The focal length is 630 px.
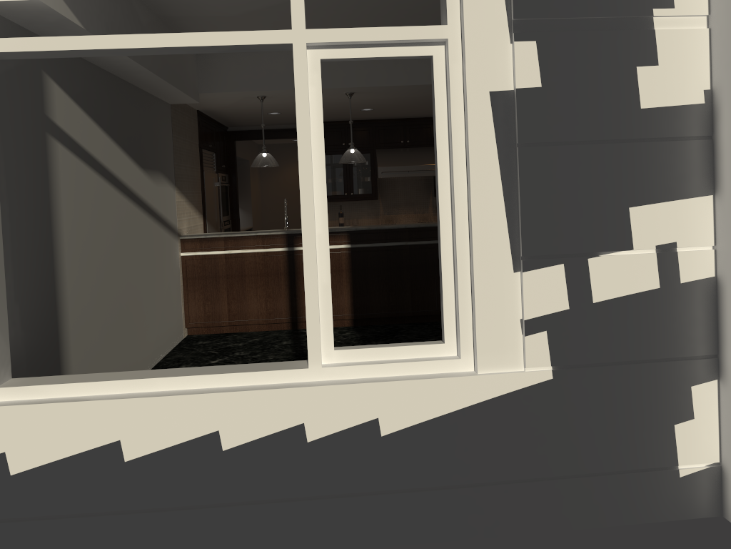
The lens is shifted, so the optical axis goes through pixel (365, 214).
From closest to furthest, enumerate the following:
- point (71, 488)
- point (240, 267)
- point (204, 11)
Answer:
point (71, 488) → point (204, 11) → point (240, 267)

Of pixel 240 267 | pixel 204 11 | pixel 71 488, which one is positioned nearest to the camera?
pixel 71 488

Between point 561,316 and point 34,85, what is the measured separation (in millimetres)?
3173

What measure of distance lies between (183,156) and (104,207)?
254cm

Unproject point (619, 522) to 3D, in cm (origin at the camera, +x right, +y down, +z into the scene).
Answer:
(124, 150, 308)

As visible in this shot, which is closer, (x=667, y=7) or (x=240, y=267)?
(x=667, y=7)

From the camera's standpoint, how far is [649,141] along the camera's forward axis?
3034 millimetres

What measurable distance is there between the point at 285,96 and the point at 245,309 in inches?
94.7

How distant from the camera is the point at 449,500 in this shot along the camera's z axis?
2996 millimetres

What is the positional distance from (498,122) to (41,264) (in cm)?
268

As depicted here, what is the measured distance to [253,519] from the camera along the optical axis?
294cm

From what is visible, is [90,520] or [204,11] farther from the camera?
[204,11]

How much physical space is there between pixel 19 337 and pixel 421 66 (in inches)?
186

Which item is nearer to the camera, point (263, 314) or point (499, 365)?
point (499, 365)

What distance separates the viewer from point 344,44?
119 inches

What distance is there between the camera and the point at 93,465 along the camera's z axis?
9.45ft

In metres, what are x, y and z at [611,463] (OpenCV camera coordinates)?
(1.19, 1.21, 3.06)

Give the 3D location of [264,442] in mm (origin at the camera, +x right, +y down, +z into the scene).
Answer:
(-469, 1054, 2926)

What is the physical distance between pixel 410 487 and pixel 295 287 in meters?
4.02

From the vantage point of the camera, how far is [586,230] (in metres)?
3.01

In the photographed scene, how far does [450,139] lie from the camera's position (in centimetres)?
305

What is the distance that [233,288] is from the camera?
6.83m

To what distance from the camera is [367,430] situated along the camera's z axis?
296 centimetres
